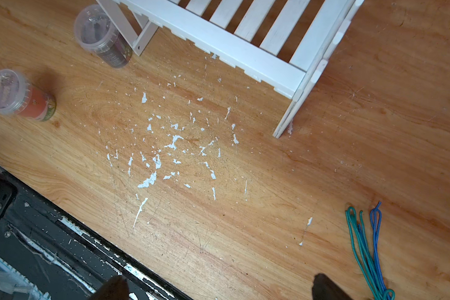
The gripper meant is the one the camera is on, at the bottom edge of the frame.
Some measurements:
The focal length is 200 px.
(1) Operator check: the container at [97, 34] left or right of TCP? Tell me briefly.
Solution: My answer: left.
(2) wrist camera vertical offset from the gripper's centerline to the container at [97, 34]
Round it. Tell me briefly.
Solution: Target offset 0.12 m up.
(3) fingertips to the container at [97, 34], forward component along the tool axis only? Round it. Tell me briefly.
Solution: Around 0.31 m to go.
